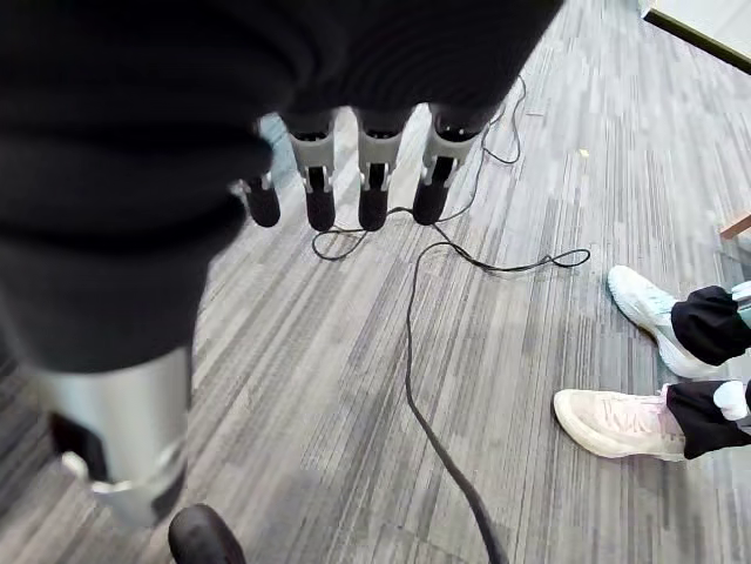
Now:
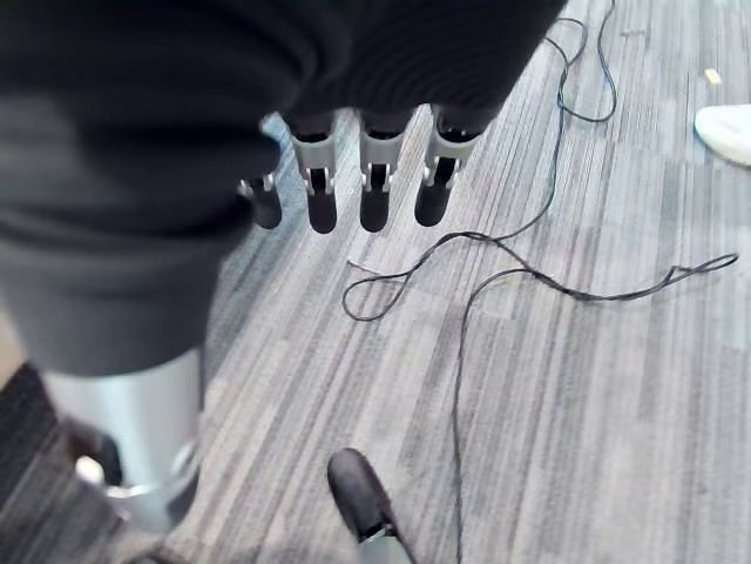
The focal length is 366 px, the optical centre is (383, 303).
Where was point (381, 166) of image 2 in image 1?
on the gripper
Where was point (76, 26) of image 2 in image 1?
[189, 117]
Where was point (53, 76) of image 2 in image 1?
[177, 151]
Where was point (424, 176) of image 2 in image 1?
on the gripper
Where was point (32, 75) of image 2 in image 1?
[163, 153]
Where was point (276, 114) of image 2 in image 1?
on the gripper
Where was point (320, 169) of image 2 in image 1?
on the gripper
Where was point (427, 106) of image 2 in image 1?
on the gripper
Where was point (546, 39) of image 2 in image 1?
on the gripper
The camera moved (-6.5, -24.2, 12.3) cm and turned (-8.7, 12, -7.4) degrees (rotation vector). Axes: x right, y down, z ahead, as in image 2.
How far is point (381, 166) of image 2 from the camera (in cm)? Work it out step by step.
Match in image 1: it moves with the camera, so can't triangulate
Estimated depth ≈ 16.8 cm
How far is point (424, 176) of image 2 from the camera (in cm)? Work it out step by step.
Match in image 1: it moves with the camera, so can't triangulate
Estimated depth ≈ 16.5 cm
